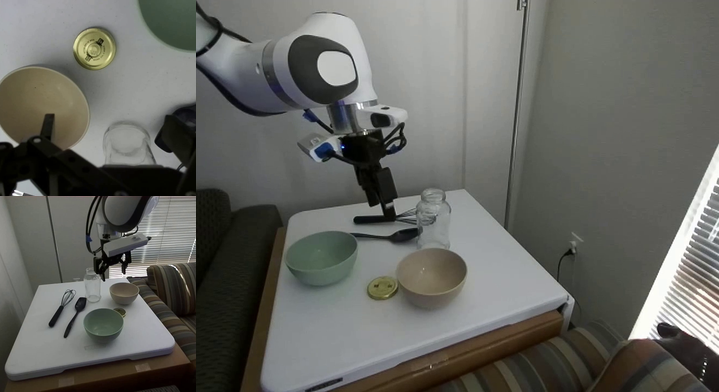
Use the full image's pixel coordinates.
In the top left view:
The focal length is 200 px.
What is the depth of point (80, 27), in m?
0.309
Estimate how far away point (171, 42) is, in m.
0.239
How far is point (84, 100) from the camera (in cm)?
29.2
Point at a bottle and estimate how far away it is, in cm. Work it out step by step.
Position in the image: (127, 144)
Edge pixels: (102, 144), (149, 142)
Size in pixels = √((149 − 102)² + (144 − 142)²) = 47 px
Real size ≈ 8.5 cm
Depth = focal length × real size ÷ size in pixels = 200 × 8.5 ÷ 47 = 36.2 cm
